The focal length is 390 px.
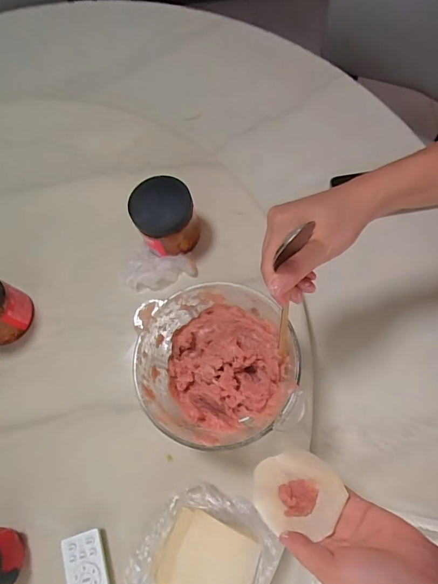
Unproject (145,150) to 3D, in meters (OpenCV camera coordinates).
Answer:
(-0.121, -0.232, 0.640)

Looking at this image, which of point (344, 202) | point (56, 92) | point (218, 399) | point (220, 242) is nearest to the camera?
point (344, 202)

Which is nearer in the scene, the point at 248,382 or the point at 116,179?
the point at 248,382

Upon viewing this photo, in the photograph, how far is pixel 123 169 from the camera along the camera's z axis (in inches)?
24.97

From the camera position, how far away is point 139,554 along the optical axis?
17.25 inches

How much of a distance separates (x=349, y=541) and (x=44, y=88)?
0.940 m

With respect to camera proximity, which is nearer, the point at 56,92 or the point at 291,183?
the point at 291,183

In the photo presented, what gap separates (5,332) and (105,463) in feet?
0.726

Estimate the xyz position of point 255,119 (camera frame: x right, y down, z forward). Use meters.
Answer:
(0.066, -0.306, 0.693)

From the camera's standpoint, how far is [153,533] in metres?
0.441

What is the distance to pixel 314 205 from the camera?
0.324 metres

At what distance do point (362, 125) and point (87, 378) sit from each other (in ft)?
2.049

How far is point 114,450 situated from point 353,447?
0.308 metres

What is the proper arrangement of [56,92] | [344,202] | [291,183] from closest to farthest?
[344,202] → [291,183] → [56,92]

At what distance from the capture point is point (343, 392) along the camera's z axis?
54.0cm

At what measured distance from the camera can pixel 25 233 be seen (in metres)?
0.633

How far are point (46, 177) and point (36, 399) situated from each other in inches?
14.46

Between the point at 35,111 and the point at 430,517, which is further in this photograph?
the point at 35,111

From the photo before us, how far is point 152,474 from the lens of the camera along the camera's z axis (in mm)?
483

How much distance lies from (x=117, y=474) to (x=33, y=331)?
0.767 ft

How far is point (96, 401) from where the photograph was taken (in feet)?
1.711

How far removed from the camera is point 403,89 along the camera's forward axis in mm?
982

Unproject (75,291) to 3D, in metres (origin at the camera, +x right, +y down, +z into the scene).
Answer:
(-0.217, 0.000, 0.590)
